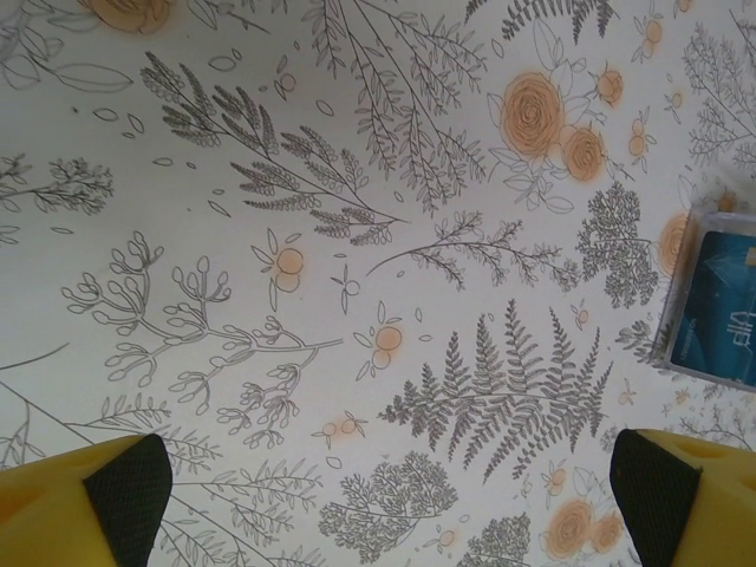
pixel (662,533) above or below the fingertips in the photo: below
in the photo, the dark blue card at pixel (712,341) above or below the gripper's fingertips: above
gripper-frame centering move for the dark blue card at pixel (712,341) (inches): 7.9 right, then 3.2 down
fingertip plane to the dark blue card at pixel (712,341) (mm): 168
